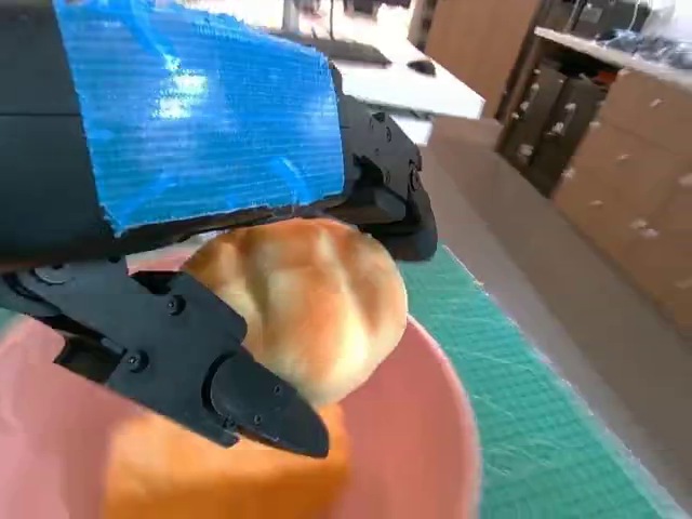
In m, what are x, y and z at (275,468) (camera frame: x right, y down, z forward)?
(-0.029, 0.087, 0.178)

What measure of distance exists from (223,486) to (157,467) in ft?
0.09

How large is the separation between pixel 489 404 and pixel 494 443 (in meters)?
0.03

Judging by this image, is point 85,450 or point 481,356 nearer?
point 85,450

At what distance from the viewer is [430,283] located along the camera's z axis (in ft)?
1.43

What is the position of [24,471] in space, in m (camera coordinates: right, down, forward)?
(-0.114, 0.075, 0.150)

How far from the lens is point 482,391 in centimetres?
32.6

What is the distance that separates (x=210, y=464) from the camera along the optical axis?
171 millimetres

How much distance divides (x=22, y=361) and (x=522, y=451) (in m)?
0.29

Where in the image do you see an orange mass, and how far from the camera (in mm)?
(228, 476), 171 mm

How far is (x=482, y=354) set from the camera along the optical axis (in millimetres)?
362

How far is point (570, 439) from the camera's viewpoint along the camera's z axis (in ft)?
0.99

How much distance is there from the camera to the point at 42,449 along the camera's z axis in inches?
6.27

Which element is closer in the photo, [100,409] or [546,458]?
[100,409]

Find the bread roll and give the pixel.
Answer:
[308,304]

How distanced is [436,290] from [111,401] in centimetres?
31.2

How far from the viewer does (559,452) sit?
0.29 metres

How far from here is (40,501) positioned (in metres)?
0.15
